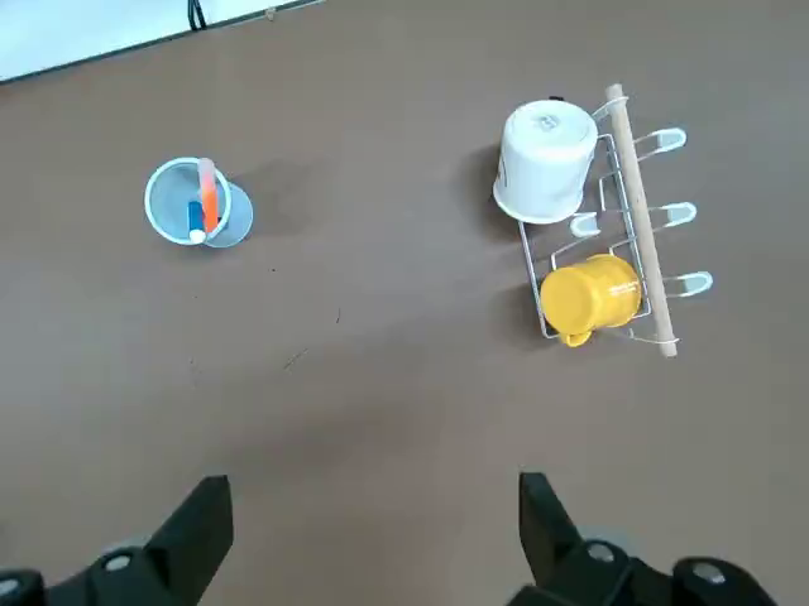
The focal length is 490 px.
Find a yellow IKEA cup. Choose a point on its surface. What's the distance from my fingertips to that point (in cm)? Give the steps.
Where the fingertips would meet: at (379, 476), depth ≈ 15.6 cm
Yellow IKEA cup: at (588, 296), depth ≈ 44.3 cm
Forward = object depth - fingertip depth = 44.3 - 15.6 = 28.7 cm
Right of the fingertips ≈ 17.4 cm
Down from the fingertips ≈ -6.3 cm
Distance = √(forward² + right² + down²) = √(28.7² + 17.4² + (-6.3)²) = 34.1 cm
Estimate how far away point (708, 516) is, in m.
0.62
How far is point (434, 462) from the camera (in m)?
0.62
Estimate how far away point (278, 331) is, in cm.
61.2
